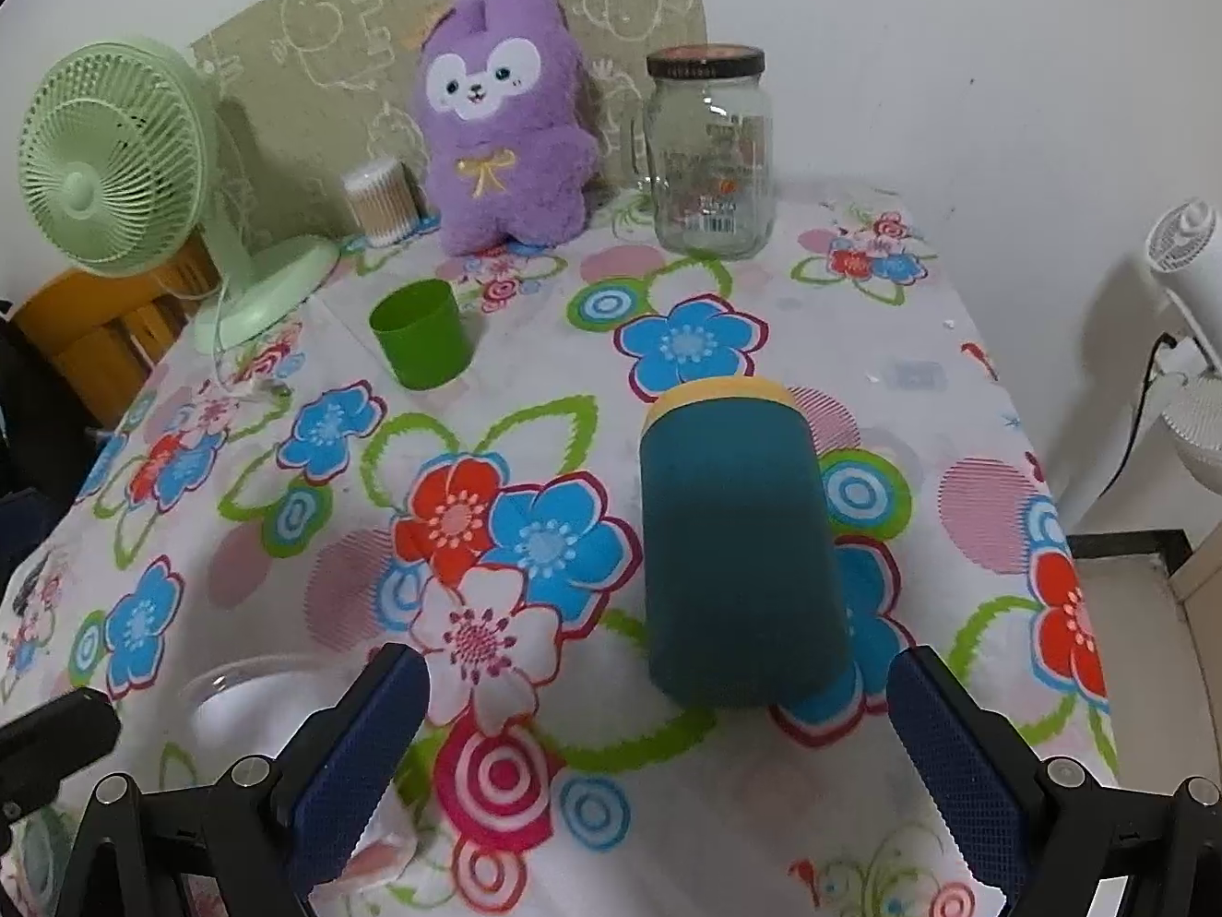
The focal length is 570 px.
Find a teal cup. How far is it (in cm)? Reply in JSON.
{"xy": [735, 552], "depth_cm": 16.9}
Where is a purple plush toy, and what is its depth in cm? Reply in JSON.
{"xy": [497, 129], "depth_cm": 32.9}
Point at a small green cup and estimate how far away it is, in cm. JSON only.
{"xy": [421, 331], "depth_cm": 28.1}
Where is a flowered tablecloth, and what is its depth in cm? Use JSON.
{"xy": [246, 562], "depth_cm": 24.6}
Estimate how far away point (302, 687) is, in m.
0.15
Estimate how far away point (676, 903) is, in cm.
14.8
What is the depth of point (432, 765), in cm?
18.1
